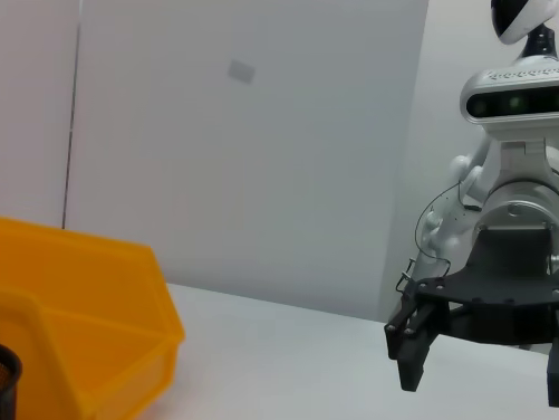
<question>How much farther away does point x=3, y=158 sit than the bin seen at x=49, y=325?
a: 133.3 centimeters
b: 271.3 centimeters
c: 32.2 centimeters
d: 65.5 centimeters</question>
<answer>c</answer>
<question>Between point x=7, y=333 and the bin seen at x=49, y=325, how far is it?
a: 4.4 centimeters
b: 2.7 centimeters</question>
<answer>b</answer>
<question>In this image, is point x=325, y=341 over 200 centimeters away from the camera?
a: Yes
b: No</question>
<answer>b</answer>
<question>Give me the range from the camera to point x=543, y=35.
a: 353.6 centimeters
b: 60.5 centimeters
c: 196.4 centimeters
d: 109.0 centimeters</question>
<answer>c</answer>
